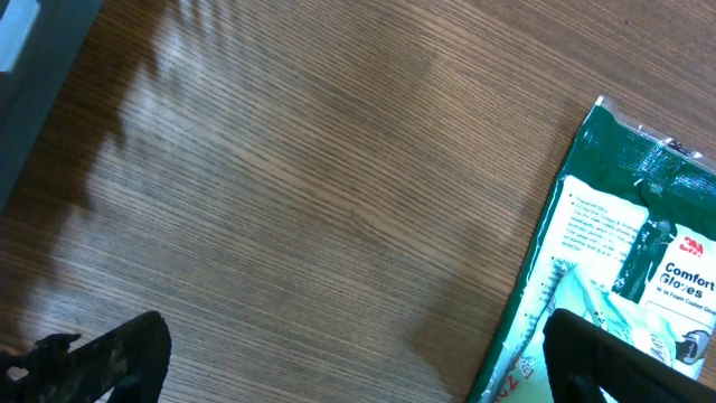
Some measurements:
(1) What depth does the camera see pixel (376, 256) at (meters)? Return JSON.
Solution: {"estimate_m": 0.194}
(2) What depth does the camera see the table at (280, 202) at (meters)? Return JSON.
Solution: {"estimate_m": 0.186}
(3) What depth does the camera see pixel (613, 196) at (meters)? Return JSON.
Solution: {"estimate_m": 0.202}
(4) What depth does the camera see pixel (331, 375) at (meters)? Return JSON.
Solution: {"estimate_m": 0.194}
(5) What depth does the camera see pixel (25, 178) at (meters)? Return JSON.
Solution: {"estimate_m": 0.168}
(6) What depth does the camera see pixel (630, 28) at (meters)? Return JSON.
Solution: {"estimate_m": 0.212}
